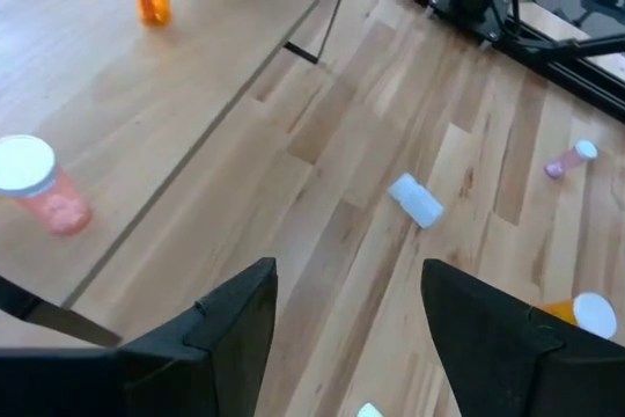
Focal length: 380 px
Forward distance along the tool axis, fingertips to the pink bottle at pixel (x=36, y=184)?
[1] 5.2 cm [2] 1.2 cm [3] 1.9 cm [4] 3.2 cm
1
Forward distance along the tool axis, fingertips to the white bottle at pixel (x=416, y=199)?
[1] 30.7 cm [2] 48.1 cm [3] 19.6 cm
1
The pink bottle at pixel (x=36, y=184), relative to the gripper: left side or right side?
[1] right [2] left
2
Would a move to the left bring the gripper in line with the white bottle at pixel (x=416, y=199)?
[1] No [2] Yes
1
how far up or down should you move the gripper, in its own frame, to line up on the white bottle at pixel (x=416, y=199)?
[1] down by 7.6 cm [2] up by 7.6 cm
1
